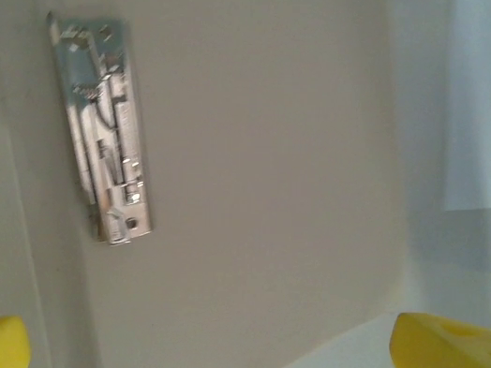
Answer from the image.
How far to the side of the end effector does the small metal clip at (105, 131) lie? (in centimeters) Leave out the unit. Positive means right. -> -4.7
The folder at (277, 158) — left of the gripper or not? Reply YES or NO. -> NO
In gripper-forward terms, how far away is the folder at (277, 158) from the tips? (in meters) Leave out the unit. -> 0.140
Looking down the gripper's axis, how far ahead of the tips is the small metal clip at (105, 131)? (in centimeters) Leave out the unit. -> 9.5
